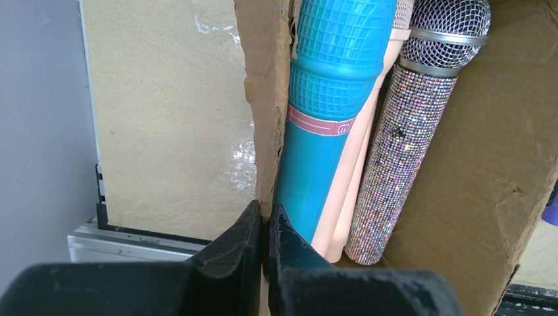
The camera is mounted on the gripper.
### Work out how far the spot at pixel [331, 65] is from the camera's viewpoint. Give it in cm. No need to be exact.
12 centimeters.

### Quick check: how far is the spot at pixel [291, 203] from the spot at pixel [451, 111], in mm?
138 millimeters.

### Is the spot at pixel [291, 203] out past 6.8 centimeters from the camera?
Yep.

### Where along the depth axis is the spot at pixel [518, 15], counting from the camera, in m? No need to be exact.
0.17 meters.

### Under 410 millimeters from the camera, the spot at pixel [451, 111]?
Yep.

